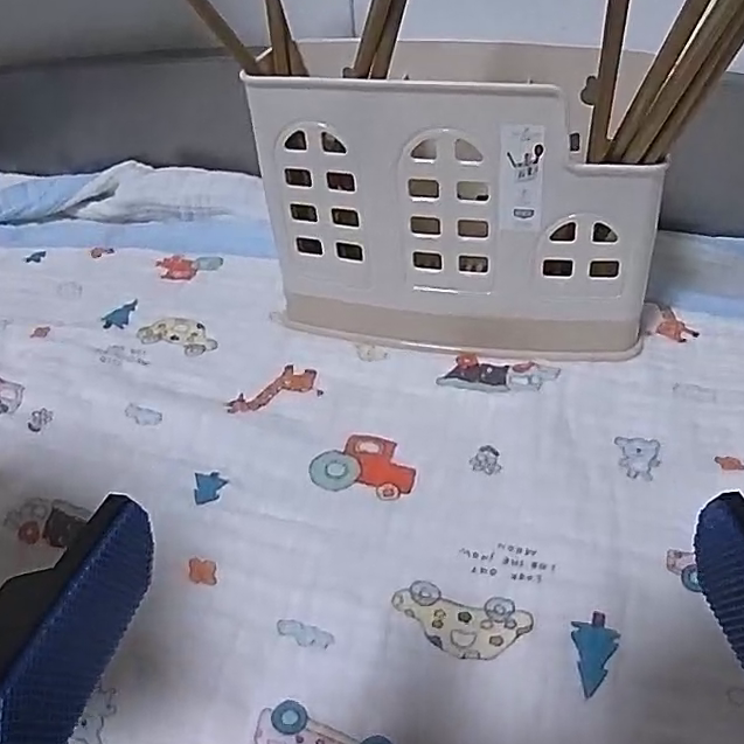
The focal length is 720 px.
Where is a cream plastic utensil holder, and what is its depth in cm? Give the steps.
Location: (436, 199)
Endpoints: (267, 193), (659, 203)
Span in the image = √((659 - 267)² + (203 - 193)²) = 392 px
Physical span ≈ 18.6 cm
Depth = focal length · physical span / span in the image = 720 · 18.6 / 392 = 34.2 cm
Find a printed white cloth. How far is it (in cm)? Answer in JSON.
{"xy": [423, 741], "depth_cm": 20.2}
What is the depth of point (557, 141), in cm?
29.3
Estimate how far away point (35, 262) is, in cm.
45.5
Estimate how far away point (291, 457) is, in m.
0.310
